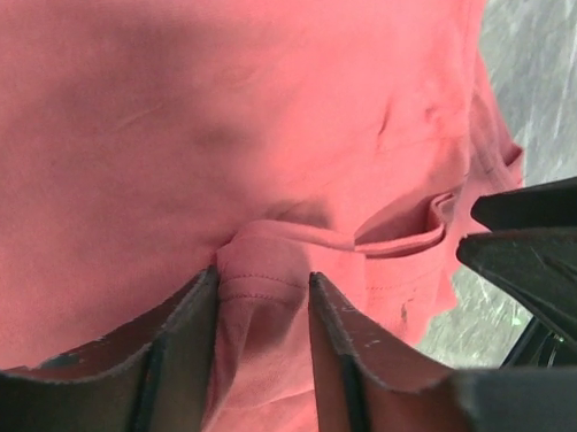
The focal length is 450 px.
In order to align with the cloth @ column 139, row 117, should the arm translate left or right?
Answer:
Left
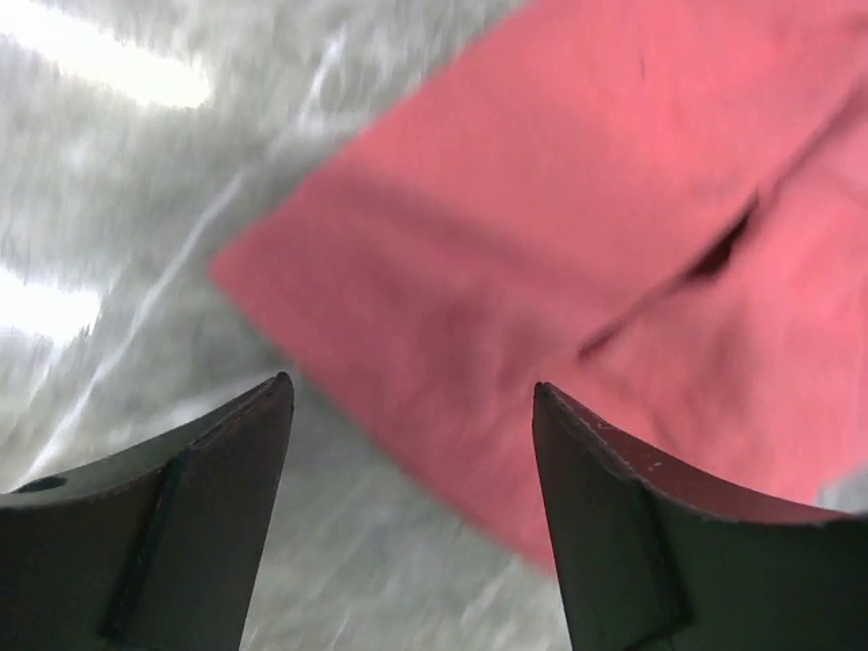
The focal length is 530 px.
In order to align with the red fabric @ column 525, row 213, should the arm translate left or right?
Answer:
Right
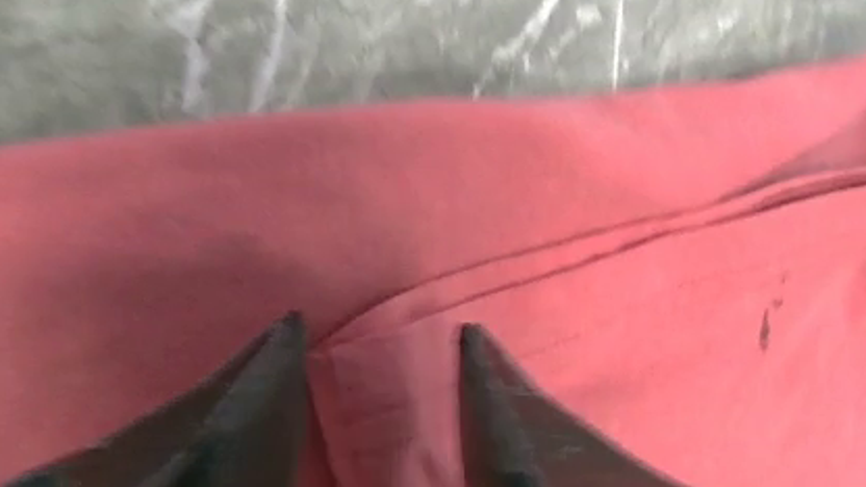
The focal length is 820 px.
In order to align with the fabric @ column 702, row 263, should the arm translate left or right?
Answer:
Right
